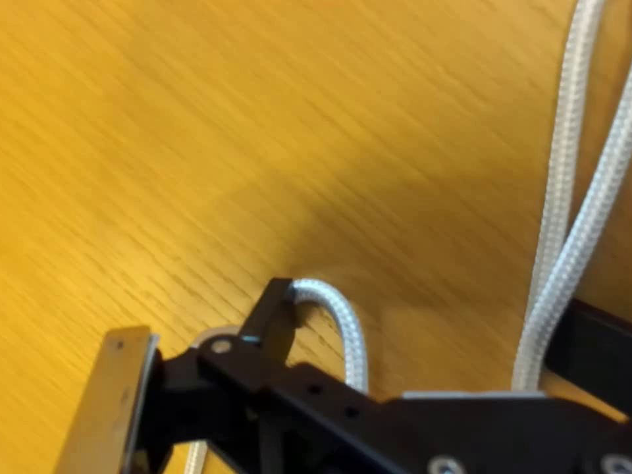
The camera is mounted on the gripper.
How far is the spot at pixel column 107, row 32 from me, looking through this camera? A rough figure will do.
About 16 cm from the camera.
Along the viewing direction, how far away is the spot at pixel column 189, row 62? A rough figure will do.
Roughly 15 cm from the viewpoint.
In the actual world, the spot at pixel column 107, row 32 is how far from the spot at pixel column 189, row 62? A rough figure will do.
The distance is about 3 cm.
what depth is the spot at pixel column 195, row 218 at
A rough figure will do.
16 cm from the camera.
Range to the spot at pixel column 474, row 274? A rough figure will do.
Roughly 14 cm from the viewpoint.
